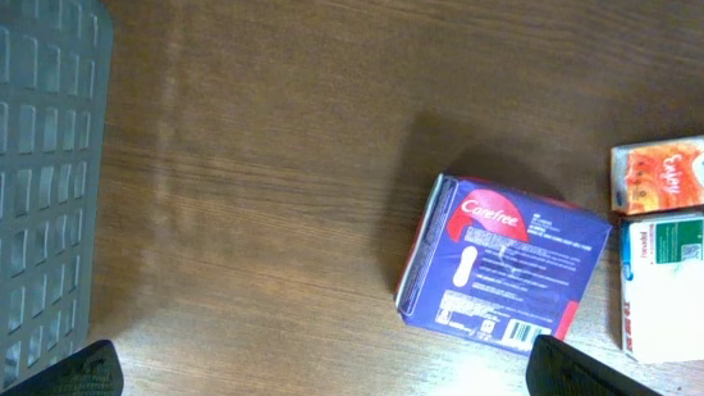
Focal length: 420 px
- breadth of the purple pack (cm): 12.6
- sensor-to-green-and-white box at (663, 253) distance (cm): 32.9
- measured depth of the purple pack (cm): 29.9
